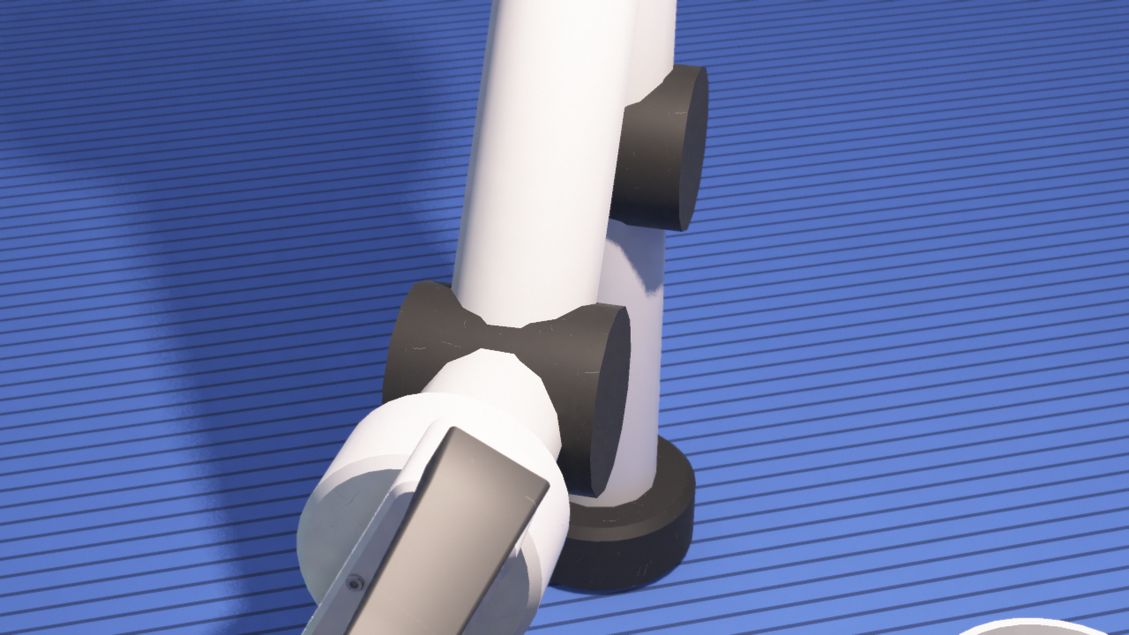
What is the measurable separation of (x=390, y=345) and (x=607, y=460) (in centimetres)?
8.5

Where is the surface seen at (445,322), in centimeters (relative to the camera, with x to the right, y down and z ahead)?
(-3.9, 0.2, 59.7)

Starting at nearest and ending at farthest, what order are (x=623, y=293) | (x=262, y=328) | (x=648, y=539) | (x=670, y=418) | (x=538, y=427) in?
(x=538, y=427) < (x=623, y=293) < (x=648, y=539) < (x=670, y=418) < (x=262, y=328)

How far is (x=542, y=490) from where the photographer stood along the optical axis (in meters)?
0.440

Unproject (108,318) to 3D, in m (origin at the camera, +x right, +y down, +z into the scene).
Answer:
(-0.242, 0.001, 0.966)

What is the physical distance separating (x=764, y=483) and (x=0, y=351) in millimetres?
399

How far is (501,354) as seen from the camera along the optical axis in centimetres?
58.7

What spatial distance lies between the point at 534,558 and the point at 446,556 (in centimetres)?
9.5

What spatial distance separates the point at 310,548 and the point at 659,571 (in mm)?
291

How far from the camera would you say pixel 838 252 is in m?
1.027

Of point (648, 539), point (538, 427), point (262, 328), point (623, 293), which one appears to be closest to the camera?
point (538, 427)

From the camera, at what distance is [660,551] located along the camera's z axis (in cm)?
78.2

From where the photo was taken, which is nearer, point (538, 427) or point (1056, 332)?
point (538, 427)

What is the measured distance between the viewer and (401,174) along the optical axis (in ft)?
3.615

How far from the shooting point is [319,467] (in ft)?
2.820

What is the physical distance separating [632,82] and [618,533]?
7.92 inches

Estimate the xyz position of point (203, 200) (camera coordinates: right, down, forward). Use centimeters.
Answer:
(-21.3, -6.9, 107.3)

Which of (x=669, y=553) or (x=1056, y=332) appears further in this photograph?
(x=1056, y=332)

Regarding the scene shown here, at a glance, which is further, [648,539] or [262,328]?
[262,328]

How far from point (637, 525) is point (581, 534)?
2.4 centimetres

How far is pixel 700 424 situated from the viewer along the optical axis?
35.03 inches

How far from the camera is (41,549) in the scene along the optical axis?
809 mm

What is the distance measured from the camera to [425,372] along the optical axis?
0.591m
